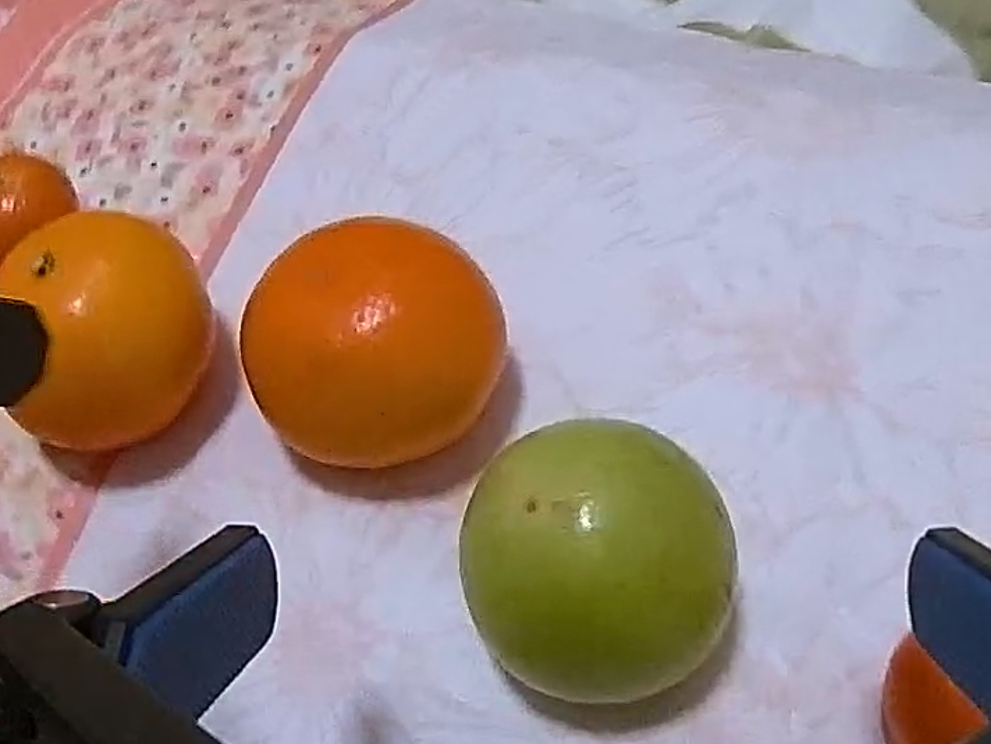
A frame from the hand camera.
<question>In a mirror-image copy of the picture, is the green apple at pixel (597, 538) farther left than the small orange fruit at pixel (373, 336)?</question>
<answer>yes</answer>
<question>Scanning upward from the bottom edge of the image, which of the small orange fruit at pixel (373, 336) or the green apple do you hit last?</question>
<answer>the small orange fruit</answer>
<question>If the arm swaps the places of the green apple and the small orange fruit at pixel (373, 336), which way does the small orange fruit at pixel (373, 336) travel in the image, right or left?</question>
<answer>right</answer>
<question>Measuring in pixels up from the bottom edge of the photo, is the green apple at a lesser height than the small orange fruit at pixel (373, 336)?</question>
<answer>yes</answer>
